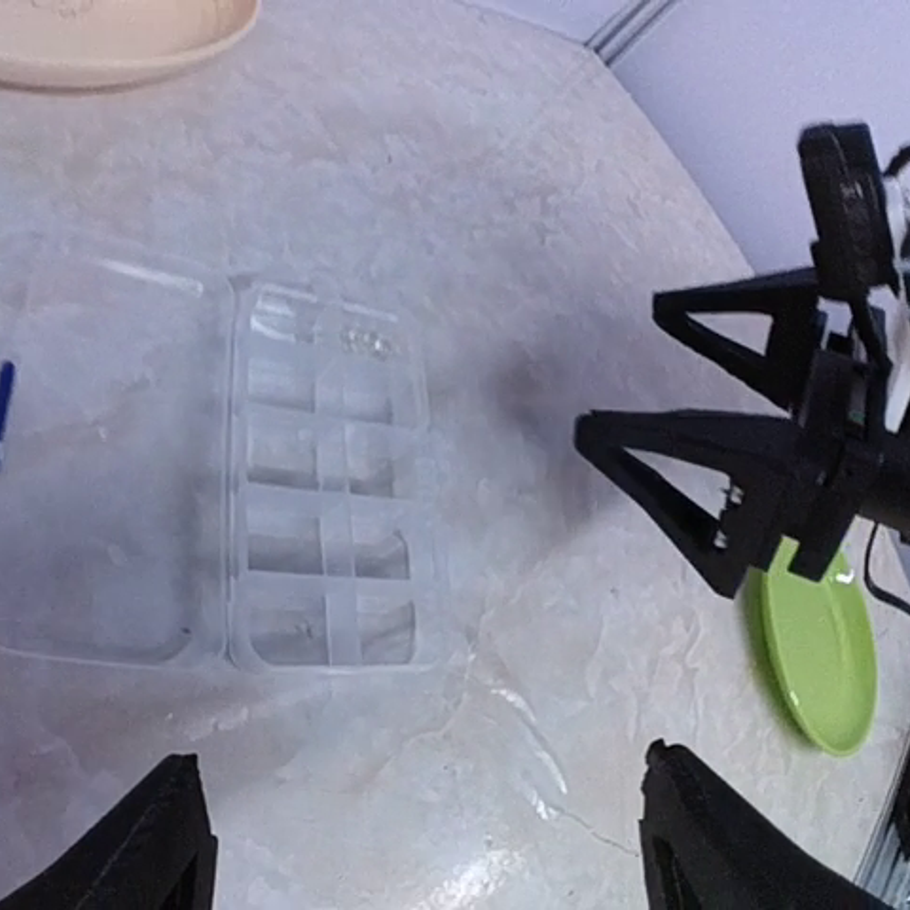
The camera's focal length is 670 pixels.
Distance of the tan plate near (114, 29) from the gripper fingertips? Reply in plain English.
The separation between the fingertips and the tan plate measures 32.4 centimetres.
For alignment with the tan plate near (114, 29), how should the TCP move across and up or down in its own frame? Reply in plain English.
The in-plane displacement from the gripper axis to the tan plate near (114, 29) amounts to 14.1 centimetres left and 15.7 centimetres up.
